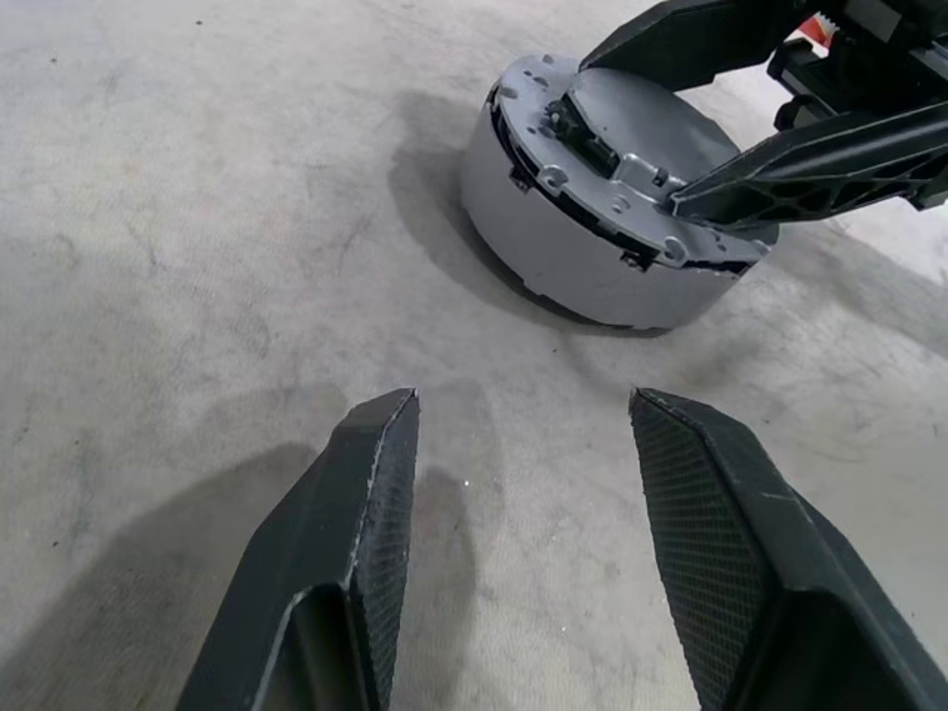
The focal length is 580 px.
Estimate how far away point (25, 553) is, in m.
0.089
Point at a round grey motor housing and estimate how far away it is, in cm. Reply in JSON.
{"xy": [587, 237], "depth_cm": 14.7}
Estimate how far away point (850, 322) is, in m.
0.224
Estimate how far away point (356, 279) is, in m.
0.146
